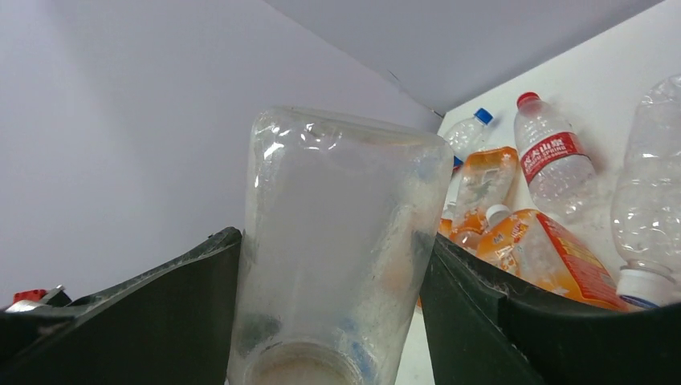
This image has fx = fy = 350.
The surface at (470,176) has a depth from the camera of 552 millimetres.
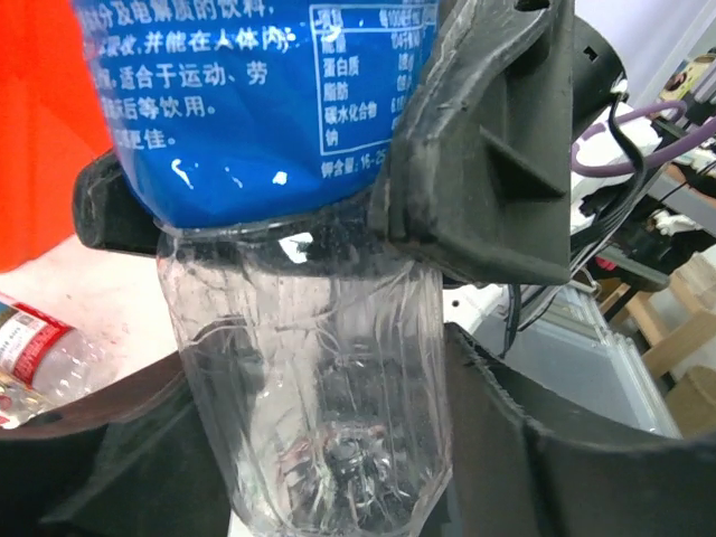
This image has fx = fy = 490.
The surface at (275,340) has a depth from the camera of 85 millimetres.
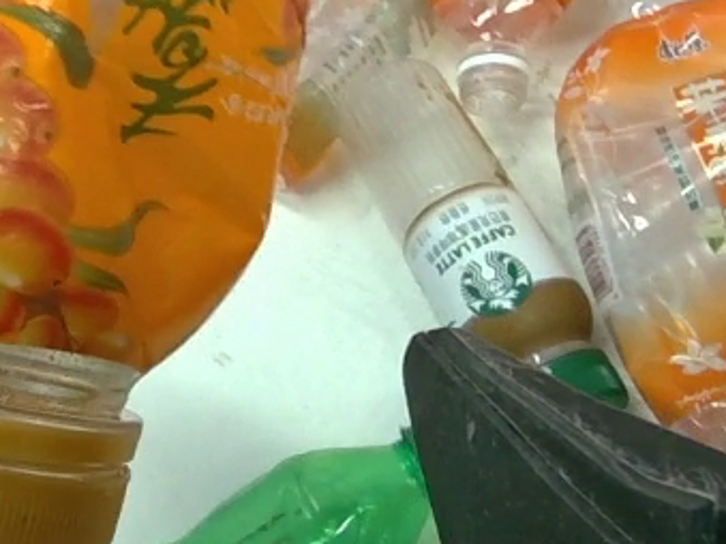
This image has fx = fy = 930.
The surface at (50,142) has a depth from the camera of 98 millimetres.
